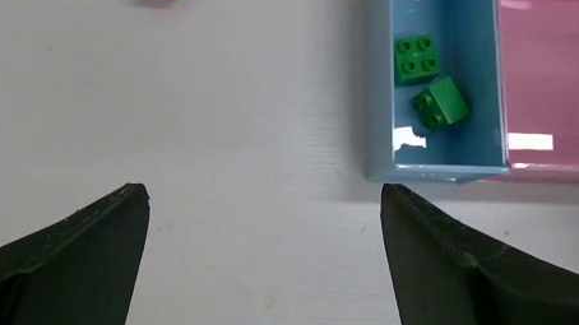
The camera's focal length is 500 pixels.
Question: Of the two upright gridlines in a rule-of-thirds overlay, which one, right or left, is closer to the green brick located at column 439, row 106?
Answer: right

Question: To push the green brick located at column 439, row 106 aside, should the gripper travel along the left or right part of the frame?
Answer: right

